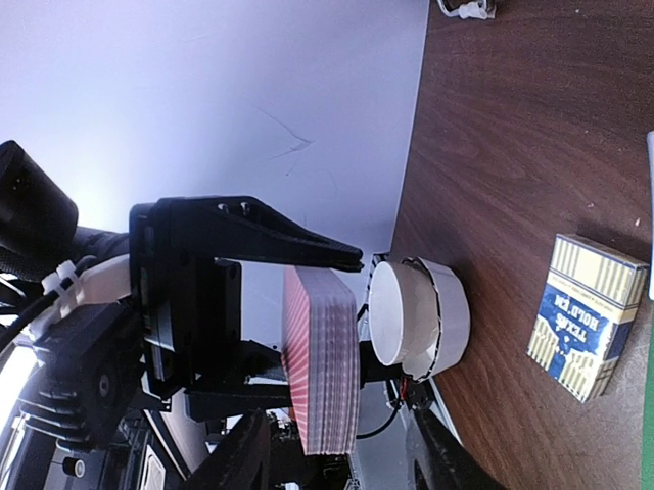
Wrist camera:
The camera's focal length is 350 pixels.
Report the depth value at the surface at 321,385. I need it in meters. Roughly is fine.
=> About 0.10 m
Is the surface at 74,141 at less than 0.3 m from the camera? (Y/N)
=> N
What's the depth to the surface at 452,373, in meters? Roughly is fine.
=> About 0.36 m
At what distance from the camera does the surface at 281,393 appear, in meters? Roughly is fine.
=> About 0.15 m
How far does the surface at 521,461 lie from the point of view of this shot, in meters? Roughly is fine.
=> About 0.22 m
